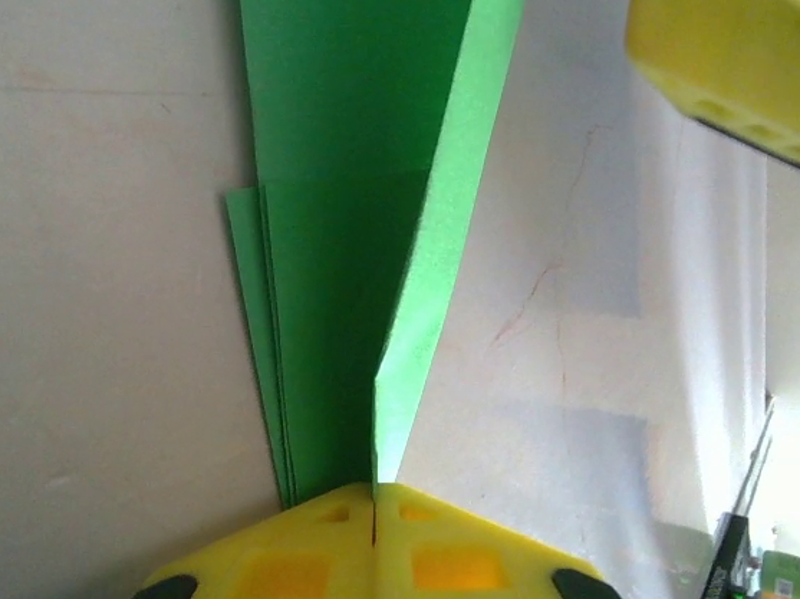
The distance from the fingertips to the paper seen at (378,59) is 3 inches.
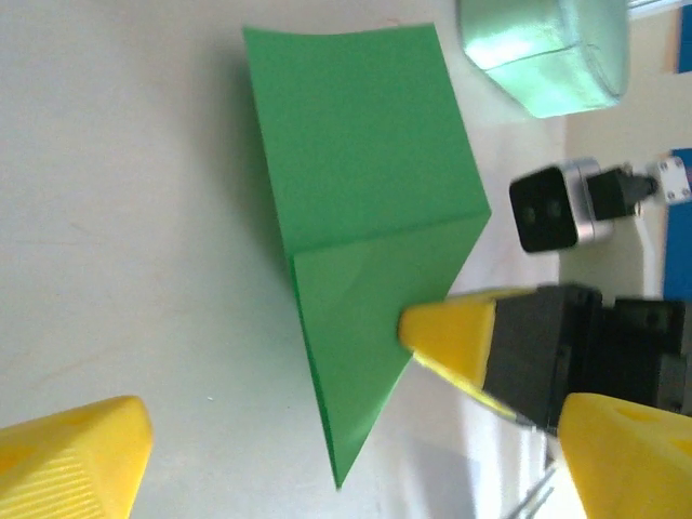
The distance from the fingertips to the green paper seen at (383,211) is 4 inches.
